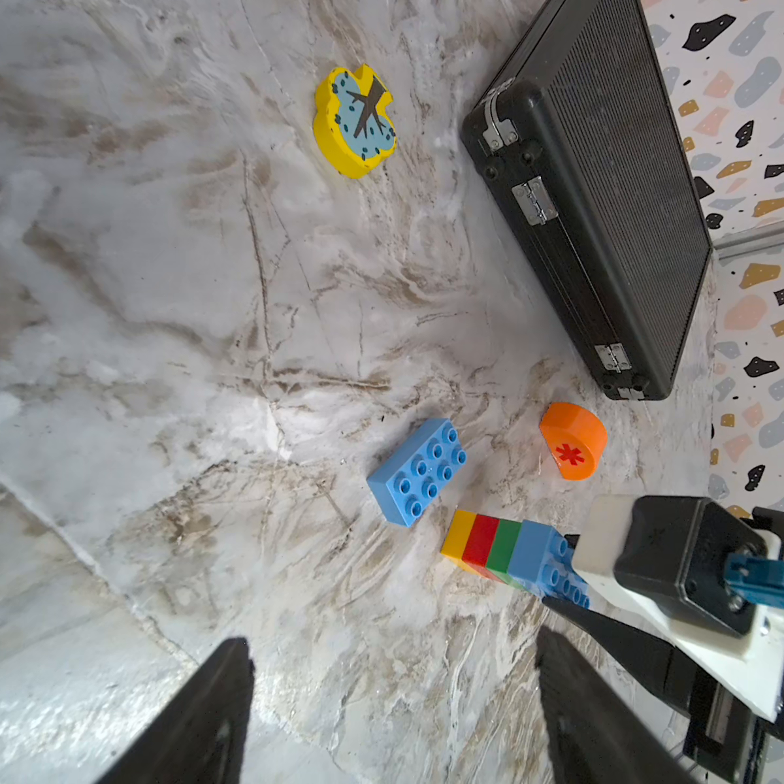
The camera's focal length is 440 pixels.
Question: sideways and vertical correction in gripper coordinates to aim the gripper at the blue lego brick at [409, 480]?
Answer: Move 0.8 centimetres to the right and 6.3 centimetres down.

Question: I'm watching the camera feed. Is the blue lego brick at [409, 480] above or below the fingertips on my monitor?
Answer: The blue lego brick at [409, 480] appears above the fingertips in the shot.

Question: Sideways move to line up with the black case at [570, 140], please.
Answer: Best guess: 12.0 centimetres to the right.

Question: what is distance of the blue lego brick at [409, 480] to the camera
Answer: Depth: 25.6 centimetres.

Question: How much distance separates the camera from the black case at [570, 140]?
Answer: 30.1 centimetres or so.

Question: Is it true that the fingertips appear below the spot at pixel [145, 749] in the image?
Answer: No.

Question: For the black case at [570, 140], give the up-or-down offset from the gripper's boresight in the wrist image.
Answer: 10.4 centimetres up in the tool frame.

